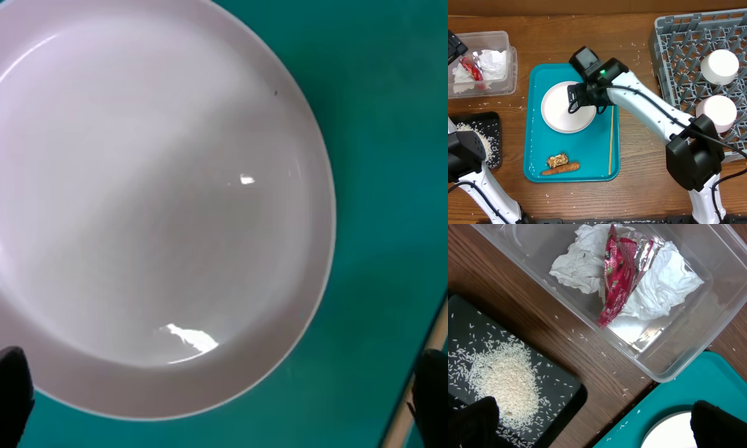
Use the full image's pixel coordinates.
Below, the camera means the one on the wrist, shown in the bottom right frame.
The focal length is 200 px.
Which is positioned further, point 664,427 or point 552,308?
point 664,427

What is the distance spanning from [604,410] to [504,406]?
17.0 centimetres

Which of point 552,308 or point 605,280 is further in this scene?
point 552,308

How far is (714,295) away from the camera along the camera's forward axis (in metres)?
0.317

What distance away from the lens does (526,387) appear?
13.23 inches

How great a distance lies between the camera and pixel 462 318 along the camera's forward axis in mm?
308

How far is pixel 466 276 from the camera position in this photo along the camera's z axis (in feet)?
0.997

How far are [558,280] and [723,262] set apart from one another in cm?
23.2

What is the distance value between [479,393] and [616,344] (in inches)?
9.42

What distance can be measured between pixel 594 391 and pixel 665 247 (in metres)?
0.253

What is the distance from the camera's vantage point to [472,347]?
1.040 ft

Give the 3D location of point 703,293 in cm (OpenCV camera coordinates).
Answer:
(17.1, -6.9, 32.8)

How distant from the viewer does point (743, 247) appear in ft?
0.746

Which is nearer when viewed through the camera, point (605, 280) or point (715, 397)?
point (605, 280)

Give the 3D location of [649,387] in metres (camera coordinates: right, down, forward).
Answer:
(0.092, 0.091, 0.360)

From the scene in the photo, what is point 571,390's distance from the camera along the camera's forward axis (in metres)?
0.344

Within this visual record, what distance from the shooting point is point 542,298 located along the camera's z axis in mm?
319
